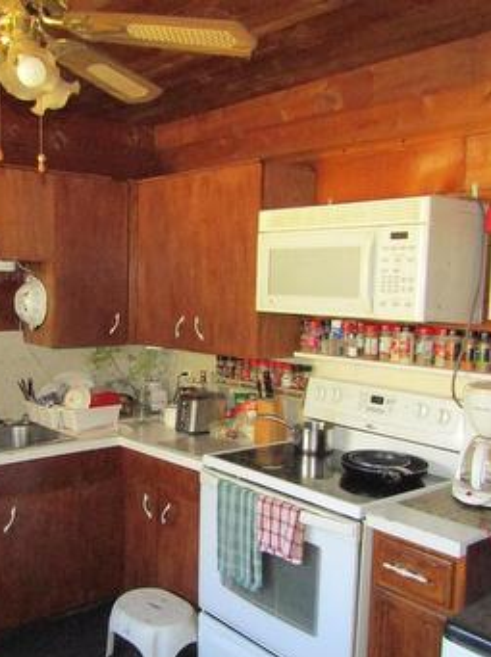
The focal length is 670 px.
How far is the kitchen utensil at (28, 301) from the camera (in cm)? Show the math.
Edges: (31, 272), (31, 330)
Real size ≈ 27.4 cm
Size in the image = 330 − 272 = 58 px
Distance from the camera = focal length × real size / size in the image = 670 × 27.4 / 58 = 316.5 cm
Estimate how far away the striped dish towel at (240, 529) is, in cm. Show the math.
Edges: (236, 483), (241, 590)
Real size ≈ 37.7 cm
Size in the image = √((241 − 236)² + (590 − 483)²) = 107 px
Distance from the camera = focal length × real size / size in the image = 670 × 37.7 / 107 = 236.1 cm
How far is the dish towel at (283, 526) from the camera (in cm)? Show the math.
Edges: (280, 498), (280, 558)
Real size ≈ 19.8 cm
Size in the image = 558 − 498 = 60 px
Distance from the camera = focal length × real size / size in the image = 670 × 19.8 / 60 = 221.1 cm
